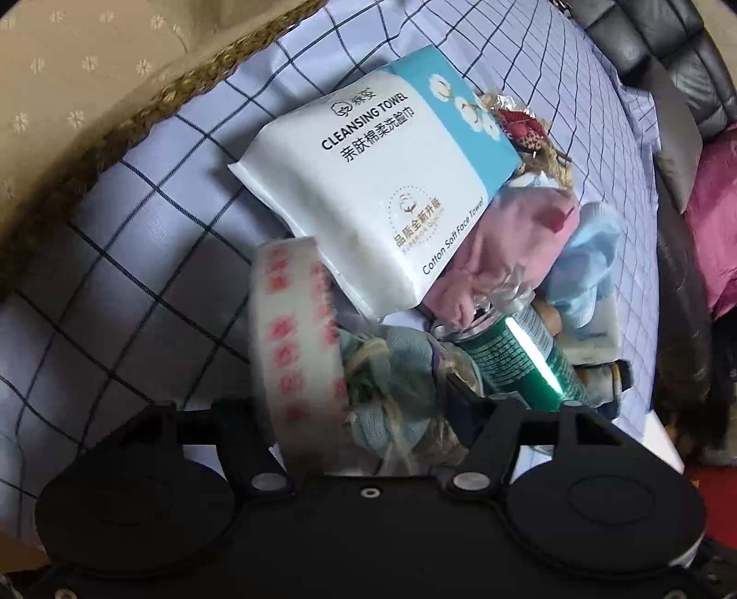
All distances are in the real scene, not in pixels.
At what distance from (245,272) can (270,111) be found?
9.2 cm

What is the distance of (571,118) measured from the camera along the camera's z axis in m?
0.29

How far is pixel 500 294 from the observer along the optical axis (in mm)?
158

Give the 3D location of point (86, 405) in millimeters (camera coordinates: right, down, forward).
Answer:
(-117, 43, 100)

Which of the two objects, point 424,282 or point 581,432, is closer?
point 581,432

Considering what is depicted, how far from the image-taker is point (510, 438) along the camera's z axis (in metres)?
0.07

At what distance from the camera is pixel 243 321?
5.72 inches

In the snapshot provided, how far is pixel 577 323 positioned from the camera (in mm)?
209

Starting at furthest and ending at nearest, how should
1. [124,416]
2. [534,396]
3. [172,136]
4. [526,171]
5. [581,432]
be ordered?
1. [526,171]
2. [534,396]
3. [172,136]
4. [124,416]
5. [581,432]

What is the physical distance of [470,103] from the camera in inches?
6.58

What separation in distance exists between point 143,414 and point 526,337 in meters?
0.18

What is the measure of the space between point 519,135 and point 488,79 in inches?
2.90

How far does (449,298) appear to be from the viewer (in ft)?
0.57

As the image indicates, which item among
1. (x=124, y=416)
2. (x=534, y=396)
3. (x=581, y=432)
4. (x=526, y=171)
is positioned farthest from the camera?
(x=526, y=171)

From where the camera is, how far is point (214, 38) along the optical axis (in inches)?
2.76

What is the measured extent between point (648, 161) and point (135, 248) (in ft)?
2.96

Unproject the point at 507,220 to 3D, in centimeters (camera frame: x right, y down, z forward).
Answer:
(7.2, -4.3, 16.8)

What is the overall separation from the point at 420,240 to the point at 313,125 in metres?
0.06

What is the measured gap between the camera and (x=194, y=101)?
0.14 meters

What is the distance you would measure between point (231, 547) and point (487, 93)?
1.005 feet

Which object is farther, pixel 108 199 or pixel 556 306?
pixel 556 306

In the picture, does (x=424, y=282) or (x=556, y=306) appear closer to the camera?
(x=424, y=282)

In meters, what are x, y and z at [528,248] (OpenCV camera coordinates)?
(0.082, -0.028, 0.166)
